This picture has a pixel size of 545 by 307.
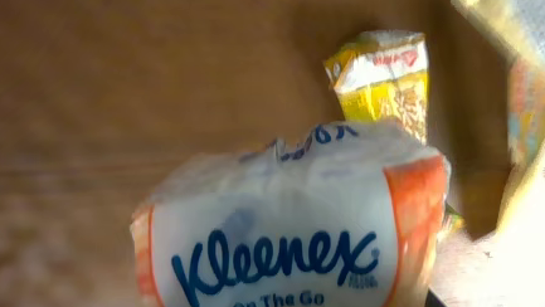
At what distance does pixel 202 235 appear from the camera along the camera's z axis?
6.3 cm

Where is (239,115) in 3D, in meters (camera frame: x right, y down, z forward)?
(-0.022, -0.027, 0.285)

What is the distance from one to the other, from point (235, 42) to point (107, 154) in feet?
0.38

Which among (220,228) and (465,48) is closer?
(220,228)

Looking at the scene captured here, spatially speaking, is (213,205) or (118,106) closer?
(213,205)

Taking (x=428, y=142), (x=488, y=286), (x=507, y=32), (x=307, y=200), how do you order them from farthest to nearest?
(x=488, y=286)
(x=428, y=142)
(x=507, y=32)
(x=307, y=200)

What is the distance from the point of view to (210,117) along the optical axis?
11.24 inches

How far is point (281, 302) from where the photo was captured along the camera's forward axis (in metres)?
0.06

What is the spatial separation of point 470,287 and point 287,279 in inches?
12.27

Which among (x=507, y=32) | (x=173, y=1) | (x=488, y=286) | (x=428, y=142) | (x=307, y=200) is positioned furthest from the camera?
(x=488, y=286)

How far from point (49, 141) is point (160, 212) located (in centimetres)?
25.8

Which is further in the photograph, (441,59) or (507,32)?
(441,59)

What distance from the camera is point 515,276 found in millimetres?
315

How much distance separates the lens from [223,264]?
0.207 ft

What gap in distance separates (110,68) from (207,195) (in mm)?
242

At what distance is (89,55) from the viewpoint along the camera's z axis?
27.6 cm

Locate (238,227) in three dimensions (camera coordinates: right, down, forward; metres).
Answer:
(-0.005, 0.011, 0.063)

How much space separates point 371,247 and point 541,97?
0.23m

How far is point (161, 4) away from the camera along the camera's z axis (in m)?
0.27

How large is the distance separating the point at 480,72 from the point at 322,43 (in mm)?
117

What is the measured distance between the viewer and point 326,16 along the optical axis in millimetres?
271

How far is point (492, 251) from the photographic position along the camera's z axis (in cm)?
30.9

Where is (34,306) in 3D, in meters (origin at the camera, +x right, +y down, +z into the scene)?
(-0.168, 0.109, 0.314)
